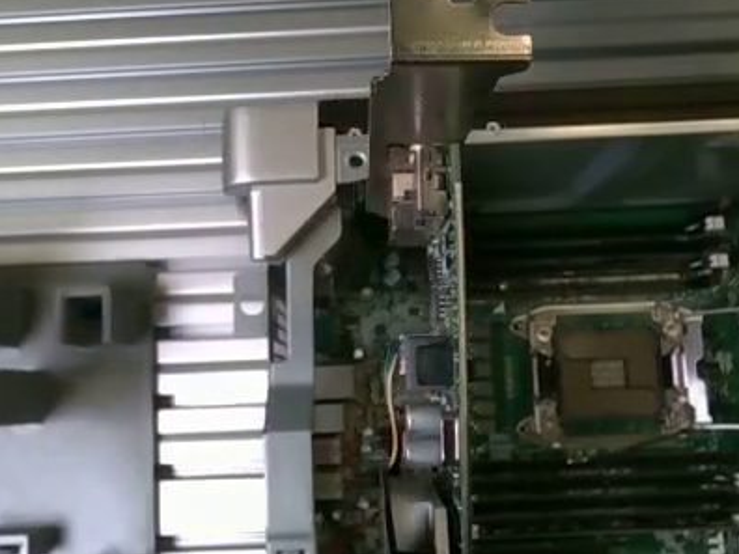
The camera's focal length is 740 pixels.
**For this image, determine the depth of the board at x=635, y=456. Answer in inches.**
About 15.4 in from the camera.

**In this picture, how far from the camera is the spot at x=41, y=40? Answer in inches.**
That's 18.0 in.

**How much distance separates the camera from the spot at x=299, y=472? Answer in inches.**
It's roughly 9.7 in from the lens.

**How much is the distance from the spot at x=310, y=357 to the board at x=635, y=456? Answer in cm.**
Looks like 21.6 cm.

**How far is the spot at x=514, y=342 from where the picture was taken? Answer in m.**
Somewhere near 0.404 m.

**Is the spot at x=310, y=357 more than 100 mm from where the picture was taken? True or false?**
true

